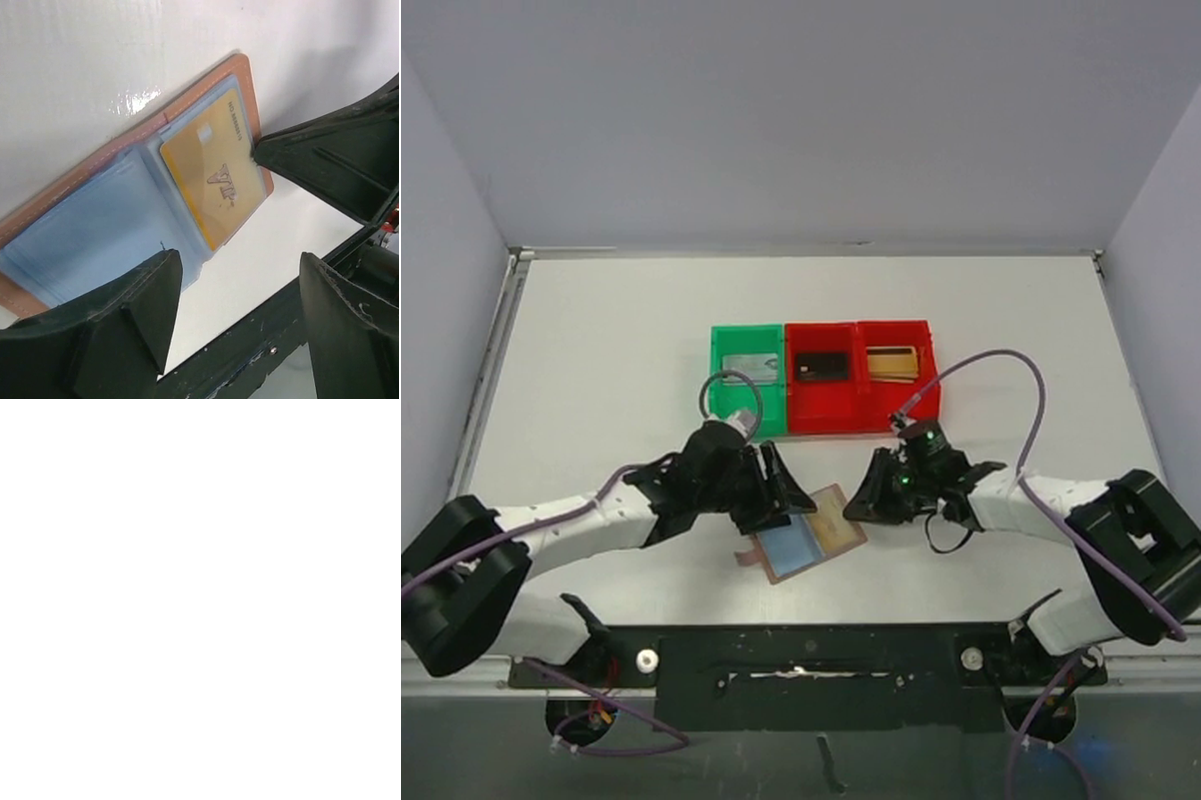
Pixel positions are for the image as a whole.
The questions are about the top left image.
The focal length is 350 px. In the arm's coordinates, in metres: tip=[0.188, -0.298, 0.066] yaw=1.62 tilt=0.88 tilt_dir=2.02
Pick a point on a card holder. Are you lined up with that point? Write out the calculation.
Card holder: pixel (76, 227)
Where the gripper would land if it went straight down: (161, 208)
Error right in the picture ≈ -0.042 m
Error up in the picture ≈ 0.009 m, after correcting for the viewing angle (in raw pixels, the point is below the landing spot)
Picture right, in the arm's axes = (cos(yaw), sin(yaw)) = (cos(1.62), sin(1.62)) = (-0.049, 0.999)
Picture up, in the arm's axes = (-sin(yaw), cos(yaw)) = (-0.999, -0.049)
Move = error right * picture right + error up * picture up = -0.042 * (-0.049, 0.999) + 0.009 * (-0.999, -0.049) = (-0.007, -0.042) m
New position = tip + move = (0.188, -0.298) + (-0.007, -0.042) = (0.181, -0.340) m
Distance to move = sqrt((-0.007)^2 + (-0.042)^2) = 0.043 m
Lined up (within 0.02 m)? 0.043 >= 0.02, so no
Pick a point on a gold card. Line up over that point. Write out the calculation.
Gold card: pixel (211, 171)
Where the gripper would land if it went straight down: (161, 208)
Error right in the picture ≈ 0.035 m
Error up in the picture ≈ 0.008 m
Picture right, in the arm's axes = (cos(yaw), sin(yaw)) = (cos(1.62), sin(1.62)) = (-0.049, 0.999)
Picture up, in the arm's axes = (-sin(yaw), cos(yaw)) = (-0.999, -0.049)
Move = error right * picture right + error up * picture up = 0.035 * (-0.049, 0.999) + 0.008 * (-0.999, -0.049) = (-0.010, 0.035) m
New position = tip + move = (0.188, -0.298) + (-0.010, 0.035) = (0.178, -0.263) m
Distance to move = sqrt((-0.010)^2 + 0.035^2) = 0.036 m
Already lined up (within 0.02 m)? 0.036 >= 0.02, so no
